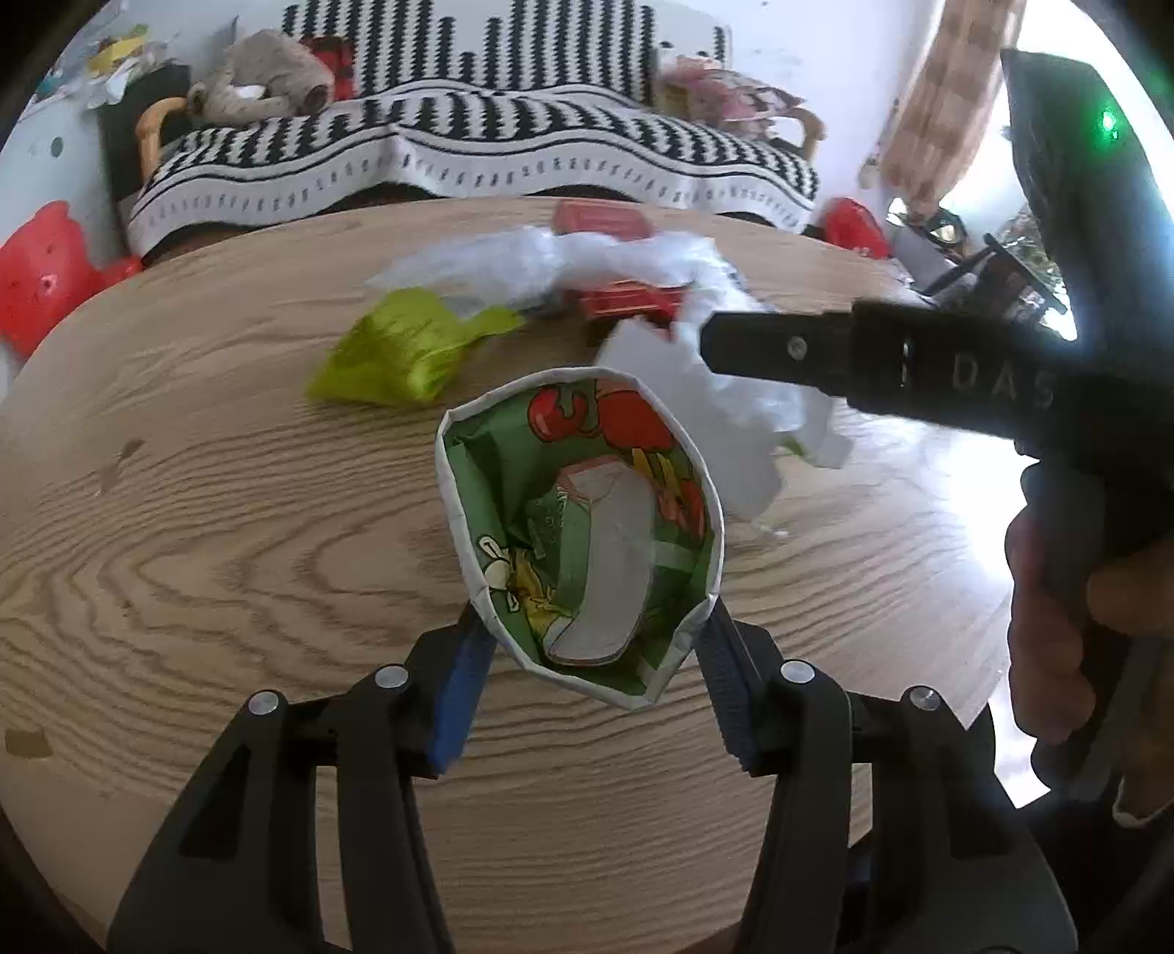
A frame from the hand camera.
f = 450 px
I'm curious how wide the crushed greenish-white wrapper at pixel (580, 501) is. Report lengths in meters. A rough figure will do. That'd be about 0.06 meters.
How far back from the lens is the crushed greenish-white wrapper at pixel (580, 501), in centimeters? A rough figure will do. Approximately 12 centimeters.
